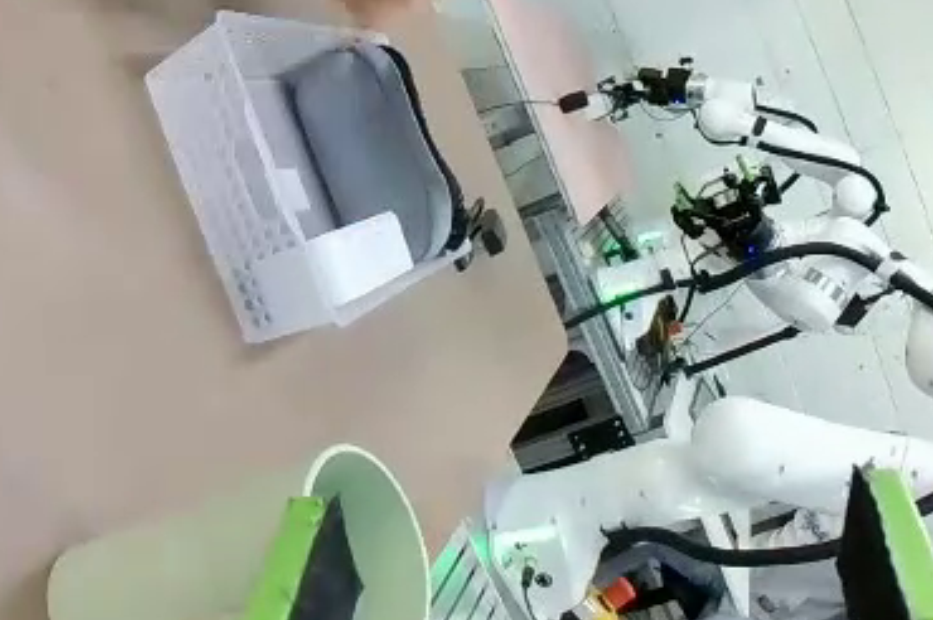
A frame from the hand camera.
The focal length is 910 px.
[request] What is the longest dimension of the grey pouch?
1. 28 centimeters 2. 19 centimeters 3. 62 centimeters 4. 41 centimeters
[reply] 2
